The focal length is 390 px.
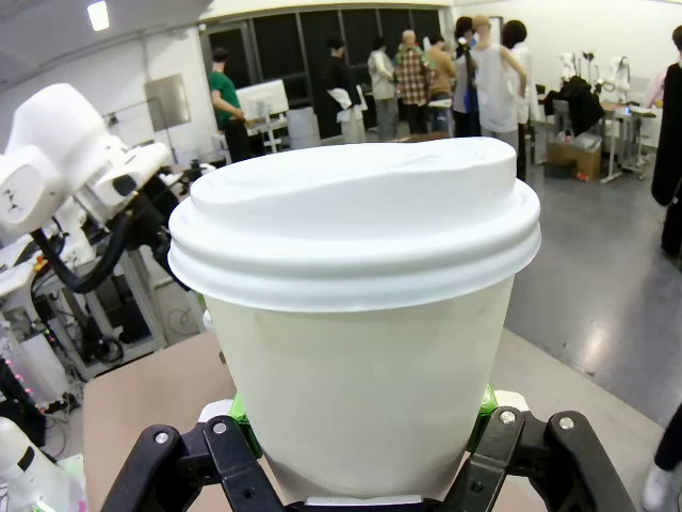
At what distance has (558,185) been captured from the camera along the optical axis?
3649 millimetres

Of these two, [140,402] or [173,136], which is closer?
[140,402]

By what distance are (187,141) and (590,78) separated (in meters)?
6.04

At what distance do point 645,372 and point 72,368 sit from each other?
10.584 ft

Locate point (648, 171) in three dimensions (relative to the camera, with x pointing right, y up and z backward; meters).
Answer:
(3.768, 1.142, -3.599)

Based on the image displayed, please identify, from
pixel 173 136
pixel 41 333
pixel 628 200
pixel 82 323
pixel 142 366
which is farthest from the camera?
pixel 173 136

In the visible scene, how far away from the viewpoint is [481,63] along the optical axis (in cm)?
256.4

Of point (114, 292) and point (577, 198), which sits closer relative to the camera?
point (114, 292)

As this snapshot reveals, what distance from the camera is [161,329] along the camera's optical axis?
7.177ft

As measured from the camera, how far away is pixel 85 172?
350 millimetres

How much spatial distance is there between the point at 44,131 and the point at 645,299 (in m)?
2.70

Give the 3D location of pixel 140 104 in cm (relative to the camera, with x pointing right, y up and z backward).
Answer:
(-308.6, 245.3, -504.7)

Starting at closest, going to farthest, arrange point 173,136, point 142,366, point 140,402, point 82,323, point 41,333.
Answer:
point 140,402 < point 142,366 < point 41,333 < point 82,323 < point 173,136

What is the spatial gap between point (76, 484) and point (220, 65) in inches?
164.30

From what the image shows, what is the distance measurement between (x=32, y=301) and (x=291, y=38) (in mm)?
5788

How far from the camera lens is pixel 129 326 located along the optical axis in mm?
2236

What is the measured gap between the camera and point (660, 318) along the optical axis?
168.9cm

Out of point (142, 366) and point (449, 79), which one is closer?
point (142, 366)

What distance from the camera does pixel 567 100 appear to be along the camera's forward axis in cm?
340.5

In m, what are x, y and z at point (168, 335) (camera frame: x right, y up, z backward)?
(-1.129, -0.465, -2.344)

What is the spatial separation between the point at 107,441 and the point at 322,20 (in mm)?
6883

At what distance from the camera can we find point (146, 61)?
483.4 cm

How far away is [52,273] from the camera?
5.585 feet
